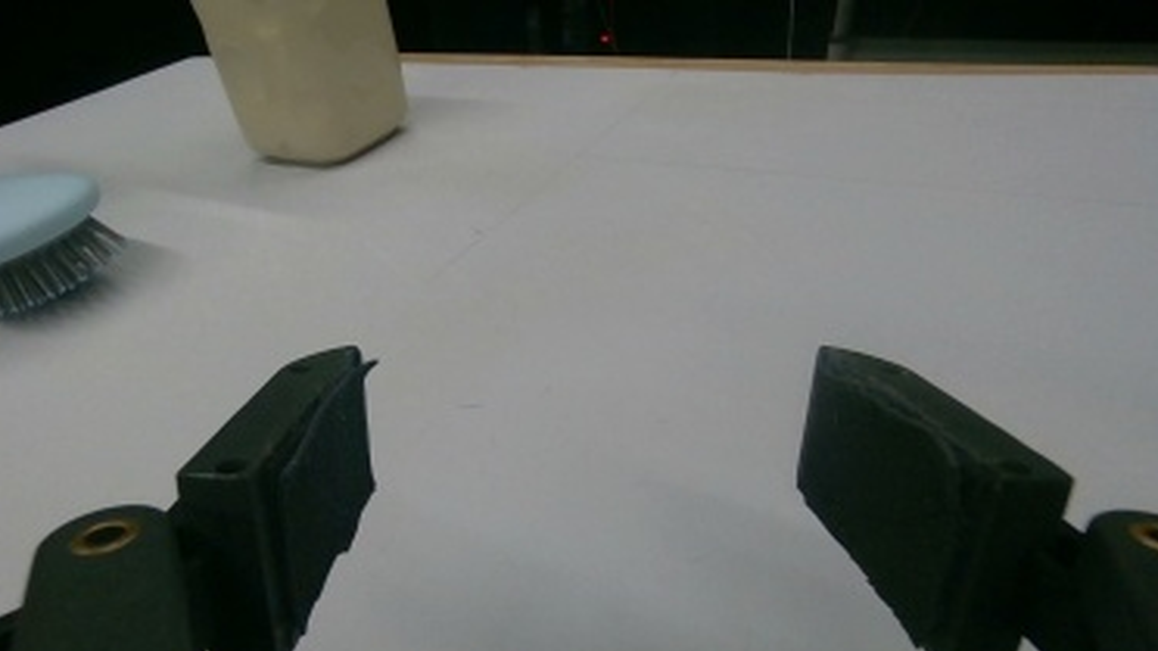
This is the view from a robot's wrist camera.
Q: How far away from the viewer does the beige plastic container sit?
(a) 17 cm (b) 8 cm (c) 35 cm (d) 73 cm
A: c
